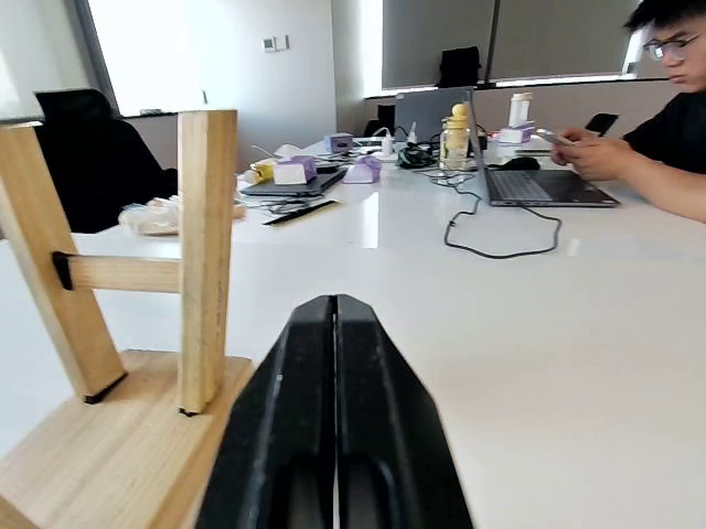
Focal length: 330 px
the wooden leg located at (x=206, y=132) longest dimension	0.202 metres
